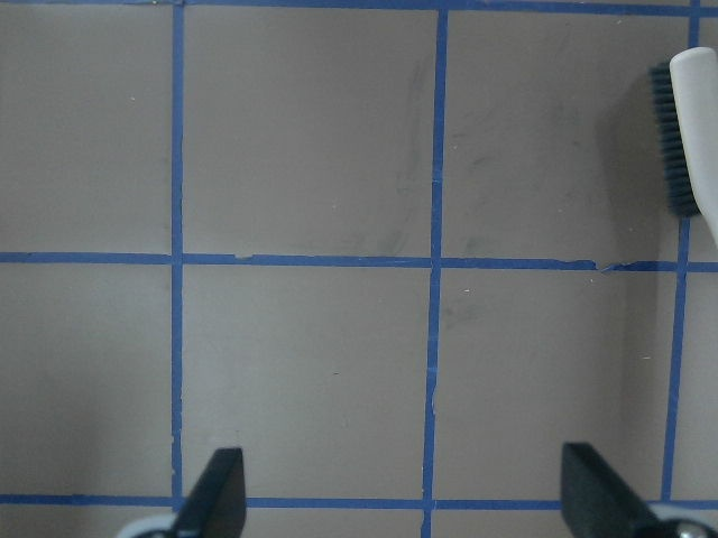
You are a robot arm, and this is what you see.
How far into the scene is pixel (594,59), counting from the camera (millimeters)? 484
Quick one: depth of pixel (285,29) (millimeters)? 478
Tell me the distance from the viewpoint to pixel (297,417). Report lengths in millimeters. 505
What's the length of the vector from pixel (285,29) to pixel (37,267) (millimeters)? 323
Range to pixel (103,64) (millimeters)? 477
